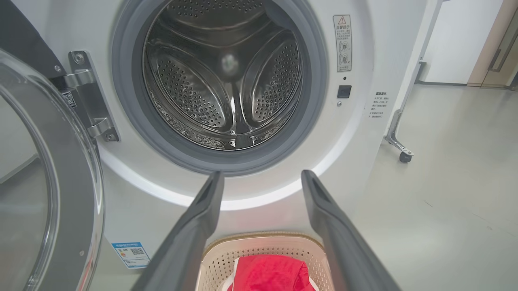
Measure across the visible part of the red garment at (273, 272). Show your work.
Physical span ≈ 15.0 cm
Opposite edges: (235, 272), (308, 272)
Span in pixels = 308 − 235 = 73 px
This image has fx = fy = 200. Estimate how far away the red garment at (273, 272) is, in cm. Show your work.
Depth = focal length × physical span / span in pixels = 200 × 15.0 / 73 = 41.1 cm
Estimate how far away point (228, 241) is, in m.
0.429
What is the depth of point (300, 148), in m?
0.358
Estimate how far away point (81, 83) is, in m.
0.252
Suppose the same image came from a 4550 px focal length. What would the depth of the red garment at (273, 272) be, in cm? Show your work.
Depth = focal length × physical span / span in pixels = 4550 × 15.0 / 73 = 934.9 cm
